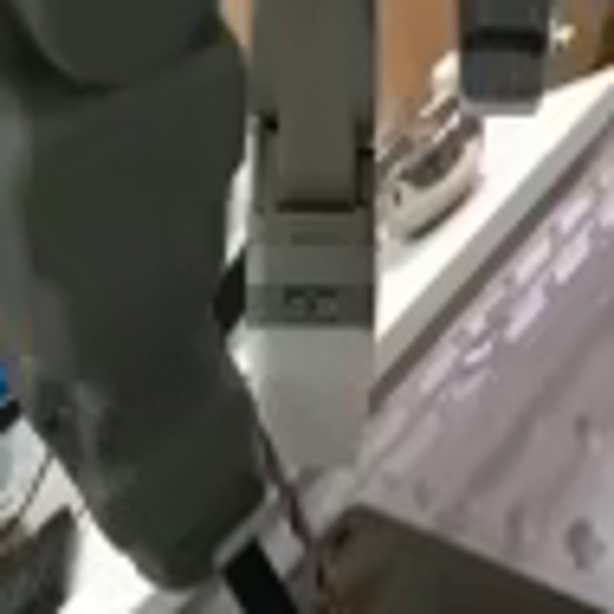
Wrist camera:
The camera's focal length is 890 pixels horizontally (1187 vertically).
Please identify which of the spot at pixel <500, 365> and the spot at pixel <513, 171> is nearest the camera. -> The spot at pixel <500, 365>.
Distance between the spot at pixel <513, 171> and the spot at pixel <410, 326> please -> 14.6 centimetres.
The spot at pixel <410, 423> — depth? -> 28.2 centimetres.
Taking depth into account, what's the distance between the spot at pixel <533, 158> and the spot at pixel <597, 16>? -> 284.5 centimetres.
What is the depth value of the spot at pixel <391, 494>? -> 25.6 centimetres.
Camera-to-spot at pixel <533, 158> range? -> 67.5 centimetres.
